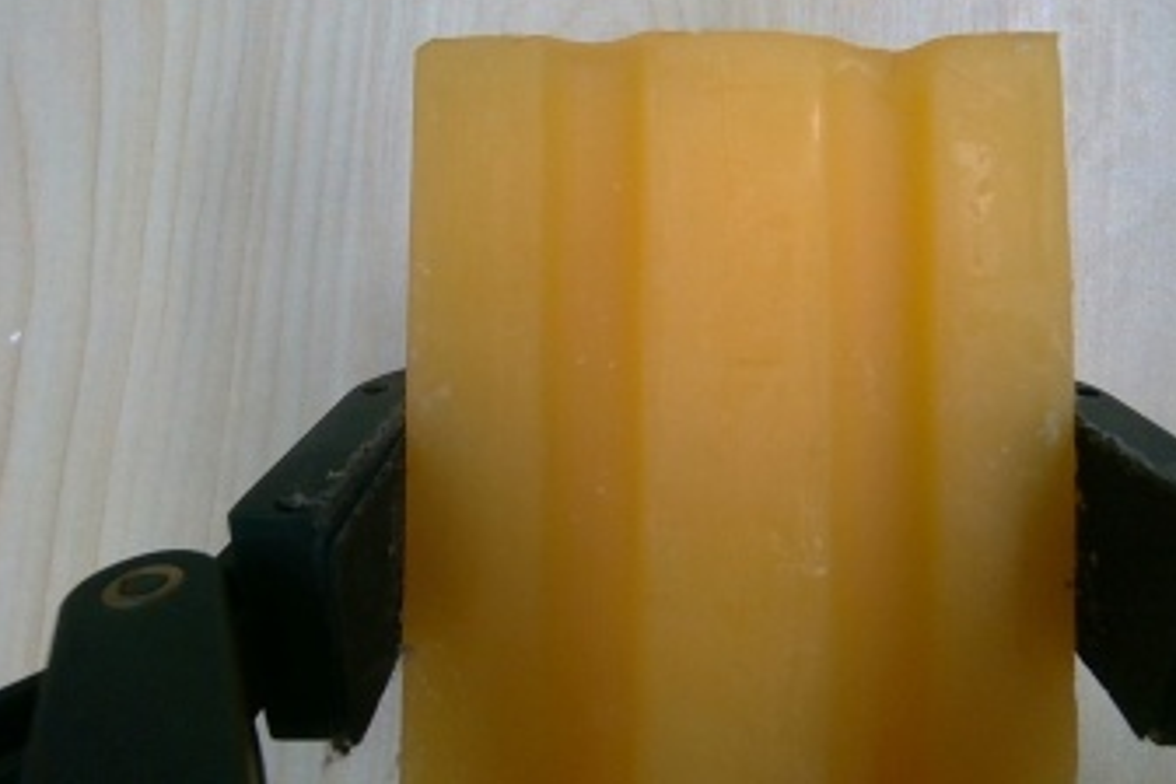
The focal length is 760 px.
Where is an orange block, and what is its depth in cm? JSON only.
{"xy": [733, 418], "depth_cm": 7.1}
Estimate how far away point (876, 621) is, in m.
0.073
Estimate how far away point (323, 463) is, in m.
0.072
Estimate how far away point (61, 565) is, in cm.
16.9
